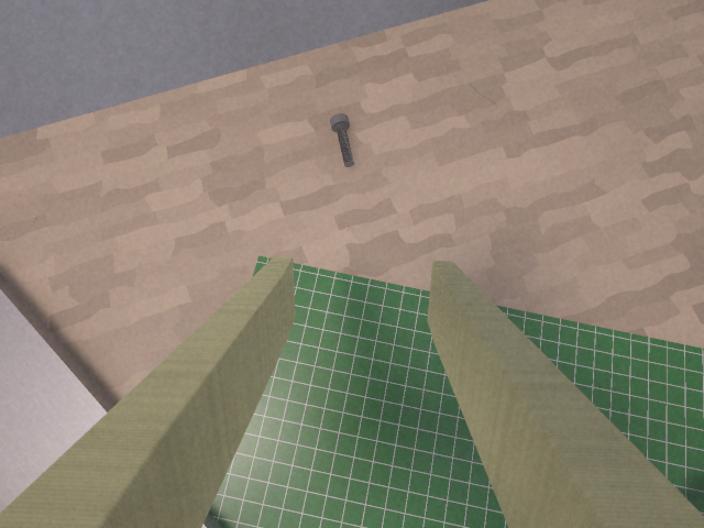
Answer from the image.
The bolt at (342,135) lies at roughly 23.2 cm from the camera.
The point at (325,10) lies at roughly 139.7 cm from the camera.
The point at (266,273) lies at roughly 11.7 cm from the camera.
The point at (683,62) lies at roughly 26.1 cm from the camera.
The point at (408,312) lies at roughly 21.4 cm from the camera.
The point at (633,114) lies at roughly 25.0 cm from the camera.
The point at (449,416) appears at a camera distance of 20.1 cm.
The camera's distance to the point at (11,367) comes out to 19.9 cm.
